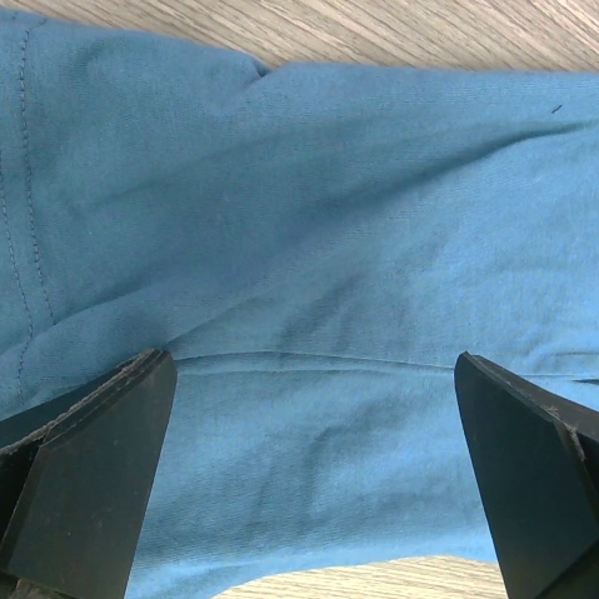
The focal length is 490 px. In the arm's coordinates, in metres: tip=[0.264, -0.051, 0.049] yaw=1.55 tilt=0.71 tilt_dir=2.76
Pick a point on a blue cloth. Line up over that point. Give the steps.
Blue cloth: at (317, 230)
Where the gripper would land: (291, 337)
Error right in the picture ~ 0.009 m
Error up in the picture ~ 0.038 m
Picture right, in the arm's axes = (cos(yaw), sin(yaw)) = (cos(1.55), sin(1.55)) = (0.021, 1.000)
Picture up, in the arm's axes = (-sin(yaw), cos(yaw)) = (-1.000, 0.021)
Move = error right * picture right + error up * picture up = 0.009 * (0.021, 1.000) + 0.038 * (-1.000, 0.021) = (-0.038, 0.010) m
Goal = tip + move = (0.264, -0.051) + (-0.038, 0.010) = (0.226, -0.041) m
Distance to move = sqrt((-0.038)**2 + 0.010**2) = 0.039 m
Lined up to begin with (within 0.02 m)? 0.039 >= 0.02, so no
